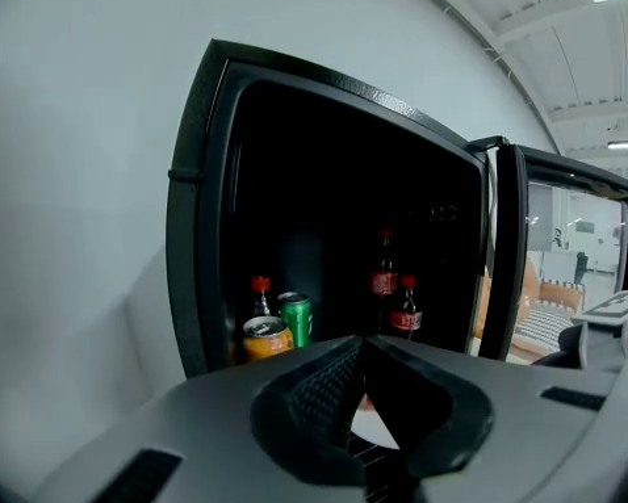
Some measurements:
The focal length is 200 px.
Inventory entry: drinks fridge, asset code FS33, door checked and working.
Q: So which is further, the surface at (188,262) or the surface at (490,76)?
A: the surface at (490,76)
Q: I'd like the distance from the camera to the surface at (514,293). Round it.
A: around 18 cm
Q: 100 cm — is the surface at (300,263) closer than that to the camera?
A: yes
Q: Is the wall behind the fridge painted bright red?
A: No, it's white.
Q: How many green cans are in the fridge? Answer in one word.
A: One
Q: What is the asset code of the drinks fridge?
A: FS33
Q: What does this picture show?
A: A gripper is in front of an open black fridge that holds a few drink cans and red-capped bottles, with part of a bright room visible to the right.
Q: In this picture, how far from the camera is the bottles at (388,281)? Round it.
A: around 35 cm
